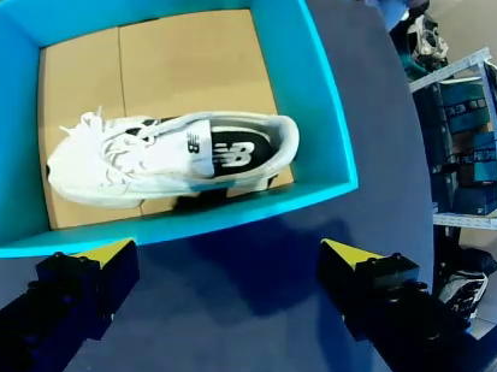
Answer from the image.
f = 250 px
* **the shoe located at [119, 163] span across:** 8 centimetres
